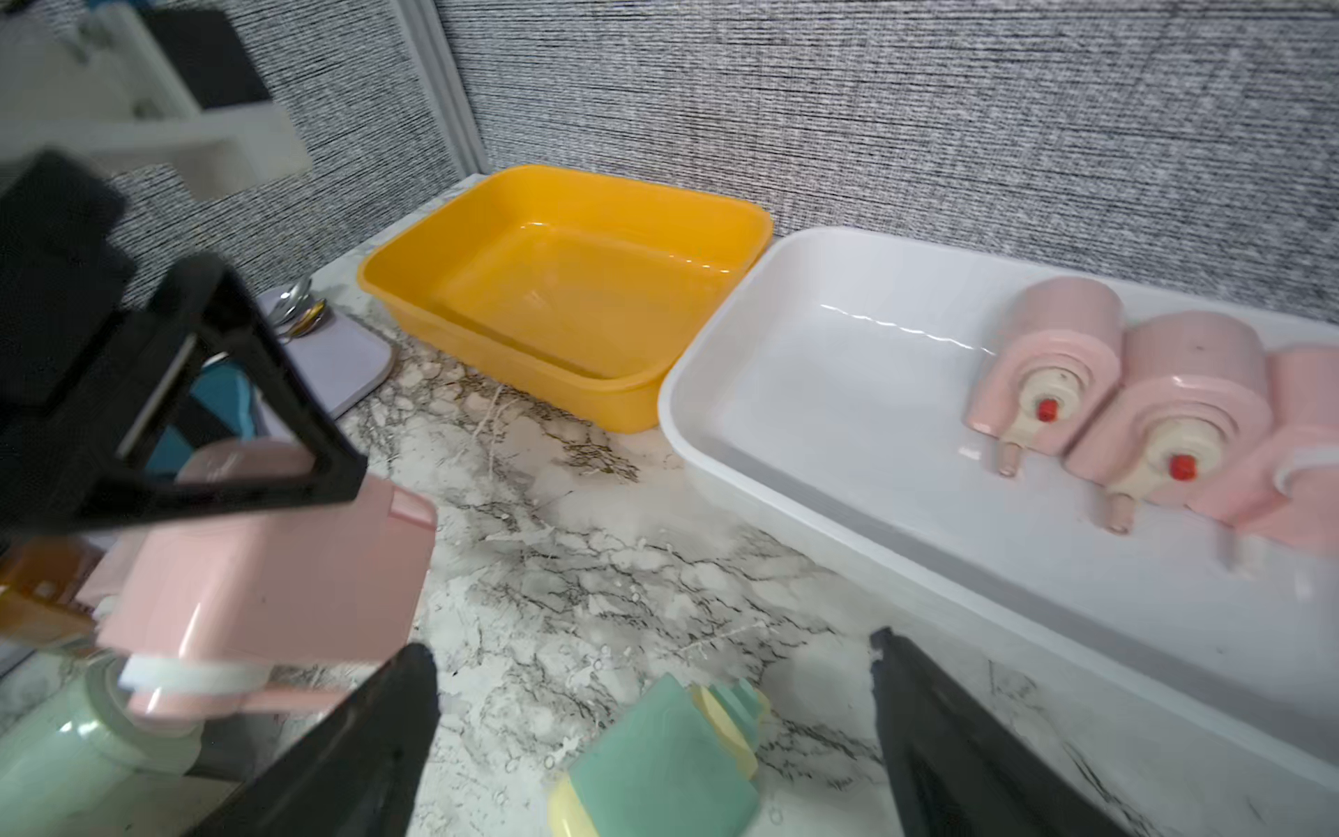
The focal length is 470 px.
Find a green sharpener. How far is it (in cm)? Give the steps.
Pixel: (660, 775)
Edge pixels: (577, 756), (755, 756)
Apparent size = 755 - 577 = 178 px
Real size ≈ 6.6 cm
Distance = focal length * real size / apparent size = 470 * 6.6 / 178 = 17.4 cm
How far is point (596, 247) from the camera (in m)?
0.548
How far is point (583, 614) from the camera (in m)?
0.288
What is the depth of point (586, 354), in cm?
44.1
